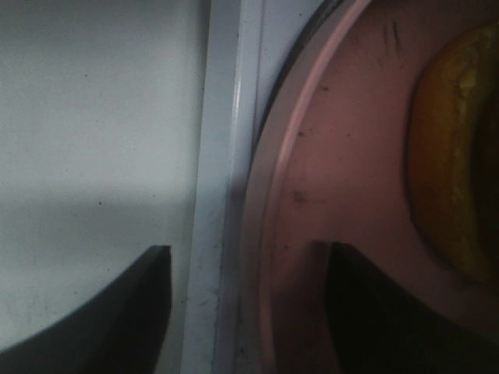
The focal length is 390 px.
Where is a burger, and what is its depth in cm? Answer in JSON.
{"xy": [456, 156], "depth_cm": 13.5}
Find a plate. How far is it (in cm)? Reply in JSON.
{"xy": [327, 156], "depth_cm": 13.5}
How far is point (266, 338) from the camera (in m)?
0.096
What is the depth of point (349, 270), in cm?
9.9
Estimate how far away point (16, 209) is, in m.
0.138
